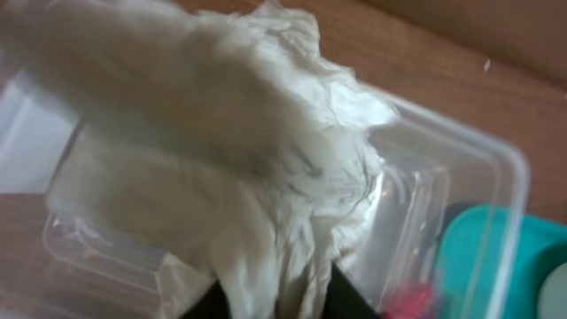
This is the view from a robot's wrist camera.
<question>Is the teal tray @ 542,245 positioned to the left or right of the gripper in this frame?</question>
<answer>right</answer>
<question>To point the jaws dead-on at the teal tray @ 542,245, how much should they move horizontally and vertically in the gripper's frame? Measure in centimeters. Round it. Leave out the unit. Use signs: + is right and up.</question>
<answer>25, -12</answer>
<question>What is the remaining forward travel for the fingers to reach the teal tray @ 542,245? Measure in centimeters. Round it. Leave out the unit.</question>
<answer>14</answer>
